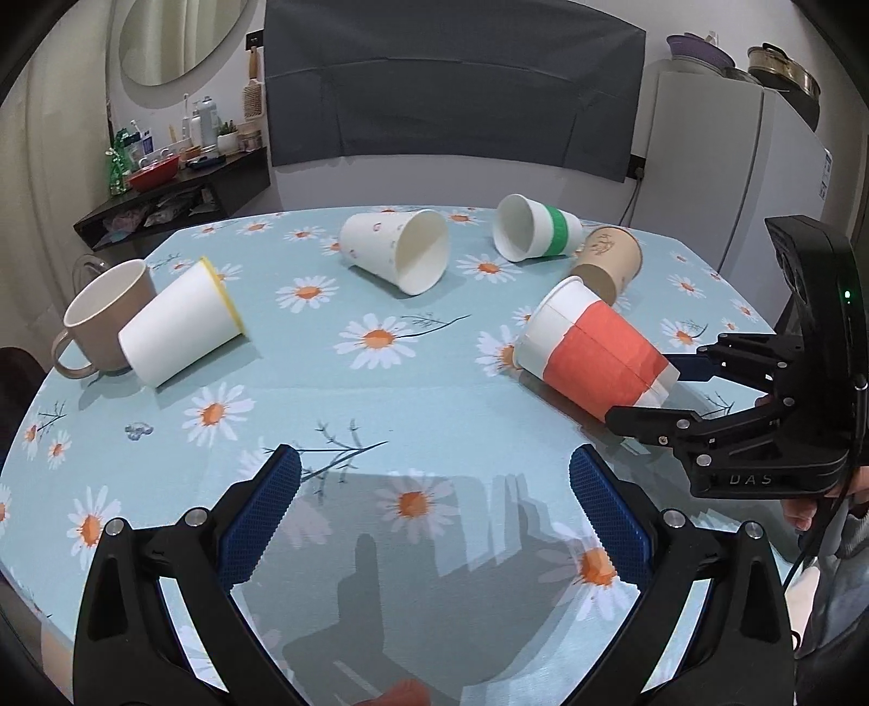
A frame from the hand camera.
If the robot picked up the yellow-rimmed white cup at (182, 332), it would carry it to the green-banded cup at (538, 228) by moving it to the right in the frame.
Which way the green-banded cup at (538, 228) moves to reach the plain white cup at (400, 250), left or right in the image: left.
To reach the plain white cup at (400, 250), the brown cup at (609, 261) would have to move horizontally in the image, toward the left.
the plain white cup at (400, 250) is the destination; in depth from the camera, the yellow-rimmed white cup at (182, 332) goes farther
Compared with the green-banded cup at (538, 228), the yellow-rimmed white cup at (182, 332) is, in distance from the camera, closer.
